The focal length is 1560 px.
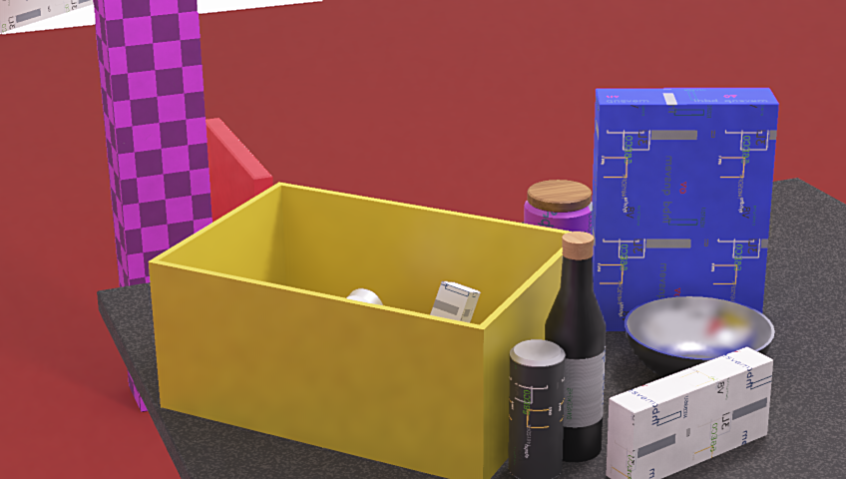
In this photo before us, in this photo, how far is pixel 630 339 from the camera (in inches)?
67.26

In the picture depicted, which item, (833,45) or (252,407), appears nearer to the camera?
(252,407)

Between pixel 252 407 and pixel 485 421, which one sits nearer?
pixel 485 421

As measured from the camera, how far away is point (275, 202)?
1.817m

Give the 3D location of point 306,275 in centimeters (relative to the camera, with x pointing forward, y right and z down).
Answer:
(185.1, -13.8, 4.3)

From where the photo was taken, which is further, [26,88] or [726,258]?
[26,88]

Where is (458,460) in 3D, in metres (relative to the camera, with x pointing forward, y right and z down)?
(1.525, 0.035, 0.216)

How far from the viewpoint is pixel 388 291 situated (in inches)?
71.10

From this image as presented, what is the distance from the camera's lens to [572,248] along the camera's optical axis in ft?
4.899

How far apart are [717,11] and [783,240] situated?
13.714 feet

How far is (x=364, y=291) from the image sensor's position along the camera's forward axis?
1.719m

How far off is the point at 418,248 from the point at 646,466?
39.6 centimetres

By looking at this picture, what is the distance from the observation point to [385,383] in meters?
1.532

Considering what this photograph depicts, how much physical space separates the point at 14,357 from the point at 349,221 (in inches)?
71.23

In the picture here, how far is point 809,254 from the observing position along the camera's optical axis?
6.709 ft

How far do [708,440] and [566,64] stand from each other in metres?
3.988

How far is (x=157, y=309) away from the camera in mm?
1633
